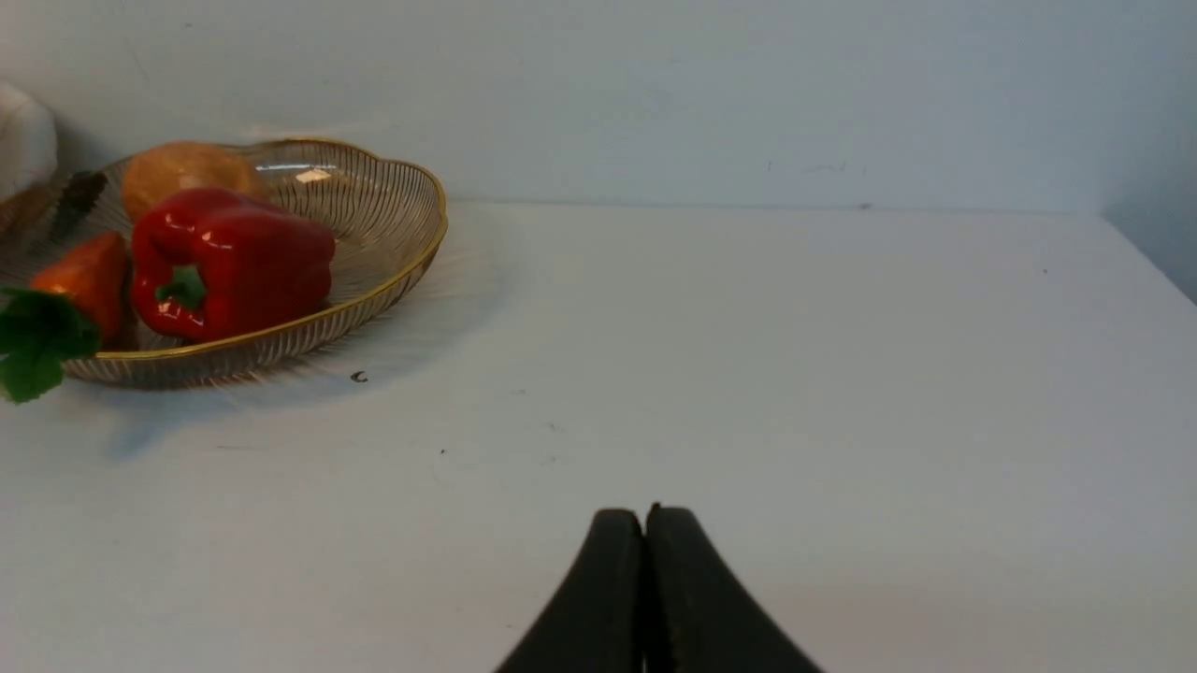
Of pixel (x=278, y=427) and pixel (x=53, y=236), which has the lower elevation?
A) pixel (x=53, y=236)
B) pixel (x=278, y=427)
B) pixel (x=278, y=427)

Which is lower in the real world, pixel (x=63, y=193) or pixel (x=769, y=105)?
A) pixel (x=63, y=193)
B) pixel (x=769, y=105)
A) pixel (x=63, y=193)

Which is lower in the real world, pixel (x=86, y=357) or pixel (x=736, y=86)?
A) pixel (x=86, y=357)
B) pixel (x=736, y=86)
A) pixel (x=86, y=357)

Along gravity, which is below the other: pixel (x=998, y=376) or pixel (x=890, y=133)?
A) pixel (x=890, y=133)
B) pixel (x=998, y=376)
B) pixel (x=998, y=376)

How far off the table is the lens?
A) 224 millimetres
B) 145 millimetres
A) 224 millimetres

